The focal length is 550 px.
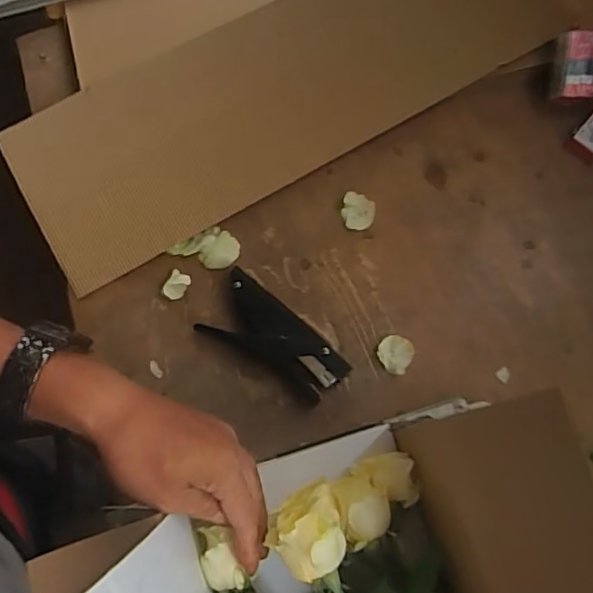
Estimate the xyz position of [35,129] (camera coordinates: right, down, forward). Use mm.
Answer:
(-280, -179, 583)

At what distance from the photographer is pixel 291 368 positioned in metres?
0.532

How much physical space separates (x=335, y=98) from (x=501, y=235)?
0.232 meters

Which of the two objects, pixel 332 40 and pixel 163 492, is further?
pixel 332 40

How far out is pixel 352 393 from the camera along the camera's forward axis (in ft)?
1.751

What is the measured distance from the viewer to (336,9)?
2.017ft

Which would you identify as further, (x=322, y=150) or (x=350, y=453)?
(x=322, y=150)

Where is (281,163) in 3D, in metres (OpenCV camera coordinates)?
(-0.016, -0.141, 0.575)

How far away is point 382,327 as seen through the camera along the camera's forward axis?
1.805 feet

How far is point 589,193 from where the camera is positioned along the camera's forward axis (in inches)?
23.07

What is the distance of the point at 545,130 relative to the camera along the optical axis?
0.602 meters

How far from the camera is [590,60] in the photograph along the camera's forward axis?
577mm

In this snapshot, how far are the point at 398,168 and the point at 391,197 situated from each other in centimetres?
3.6

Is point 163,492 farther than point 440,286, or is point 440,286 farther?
point 440,286

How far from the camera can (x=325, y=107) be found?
1.927 ft

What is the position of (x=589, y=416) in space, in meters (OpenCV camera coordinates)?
(0.281, 0.115, 0.525)

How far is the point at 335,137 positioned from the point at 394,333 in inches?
8.63

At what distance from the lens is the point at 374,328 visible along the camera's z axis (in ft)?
1.806

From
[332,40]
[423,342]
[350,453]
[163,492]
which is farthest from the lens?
[332,40]

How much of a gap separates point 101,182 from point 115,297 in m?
0.125

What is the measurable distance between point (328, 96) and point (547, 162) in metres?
0.254

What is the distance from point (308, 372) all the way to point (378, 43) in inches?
15.09

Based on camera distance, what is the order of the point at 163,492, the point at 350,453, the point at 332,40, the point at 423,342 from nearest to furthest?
the point at 163,492 → the point at 350,453 → the point at 423,342 → the point at 332,40
